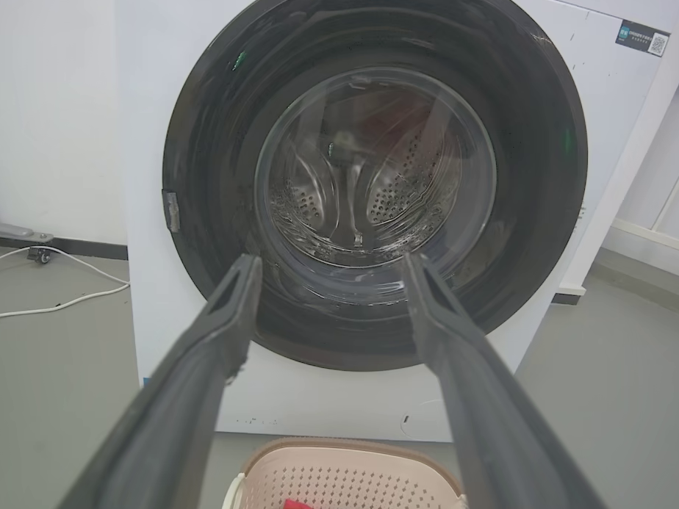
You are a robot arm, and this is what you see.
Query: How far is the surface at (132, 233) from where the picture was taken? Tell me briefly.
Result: The depth at the surface at (132, 233) is 44.3 cm.
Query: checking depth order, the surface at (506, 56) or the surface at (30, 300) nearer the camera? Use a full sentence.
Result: Out of the surface at (506, 56) and the surface at (30, 300), closest to the camera is the surface at (506, 56).
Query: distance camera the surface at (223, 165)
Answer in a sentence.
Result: The camera's distance to the surface at (223, 165) comes out to 40.3 cm.
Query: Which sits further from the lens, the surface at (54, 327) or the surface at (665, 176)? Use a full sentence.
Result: Ranking the surface at (665, 176) and the surface at (54, 327) by depth, the farther comes out as the surface at (665, 176).
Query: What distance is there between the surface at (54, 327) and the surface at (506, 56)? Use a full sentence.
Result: The straight-line distance between the surface at (54, 327) and the surface at (506, 56) is 100.5 cm.
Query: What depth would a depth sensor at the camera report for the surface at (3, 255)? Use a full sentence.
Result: In this image, the depth of the surface at (3, 255) is roughly 100.7 cm.
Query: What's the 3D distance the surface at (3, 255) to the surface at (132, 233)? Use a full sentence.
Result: Measured in 3D, the distance from the surface at (3, 255) to the surface at (132, 233) is 90.6 cm.
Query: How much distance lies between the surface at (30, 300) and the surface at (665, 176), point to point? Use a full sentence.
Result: Measured point to point, the surface at (30, 300) and the surface at (665, 176) are 226.9 cm apart.
